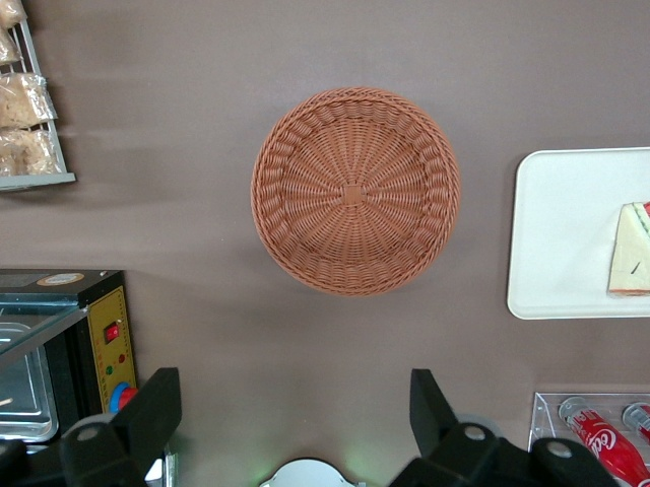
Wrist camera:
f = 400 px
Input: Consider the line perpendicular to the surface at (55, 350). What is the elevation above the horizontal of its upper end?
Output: 79 degrees
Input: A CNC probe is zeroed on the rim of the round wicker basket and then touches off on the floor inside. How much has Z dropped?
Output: 4.7 cm
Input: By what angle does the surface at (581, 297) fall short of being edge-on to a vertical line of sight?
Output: 89 degrees
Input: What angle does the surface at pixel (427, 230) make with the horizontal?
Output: 52 degrees
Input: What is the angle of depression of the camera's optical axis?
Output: 77 degrees
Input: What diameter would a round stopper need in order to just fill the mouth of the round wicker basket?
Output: 27.5 cm
